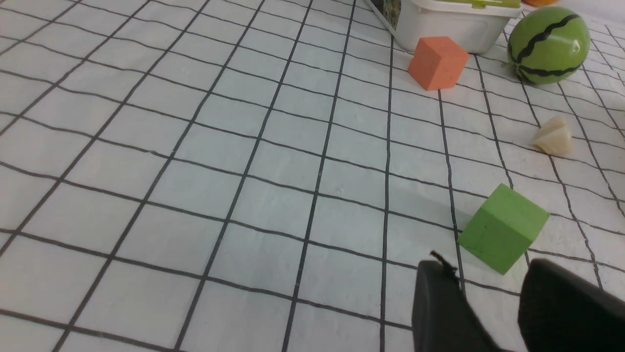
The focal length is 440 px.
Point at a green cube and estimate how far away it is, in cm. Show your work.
Location: (500, 233)
Endpoints: (481, 259), (525, 198)
Size in the image = √((525 − 481)² + (259 − 198)²) = 75 px
Physical size ≈ 4.7 cm
Depth = focal length × physical size ÷ size in the image = 440 × 4.7 ÷ 75 = 27.6 cm
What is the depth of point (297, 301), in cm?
23.0
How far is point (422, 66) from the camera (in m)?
0.427
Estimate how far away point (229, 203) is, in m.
0.267
